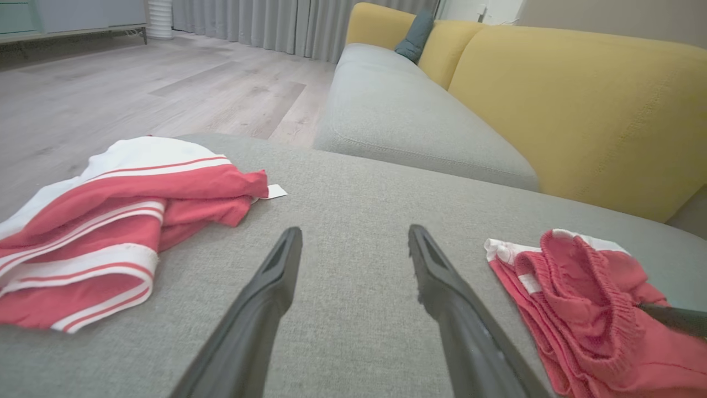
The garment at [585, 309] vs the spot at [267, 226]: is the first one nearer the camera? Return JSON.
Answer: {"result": true}
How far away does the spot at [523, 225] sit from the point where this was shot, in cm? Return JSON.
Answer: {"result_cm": 33.9}
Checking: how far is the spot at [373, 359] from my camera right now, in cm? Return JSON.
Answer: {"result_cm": 17.7}
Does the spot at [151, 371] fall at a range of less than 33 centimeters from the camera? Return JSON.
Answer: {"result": true}
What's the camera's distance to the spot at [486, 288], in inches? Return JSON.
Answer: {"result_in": 9.4}
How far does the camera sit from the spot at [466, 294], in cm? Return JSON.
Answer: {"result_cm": 7.3}
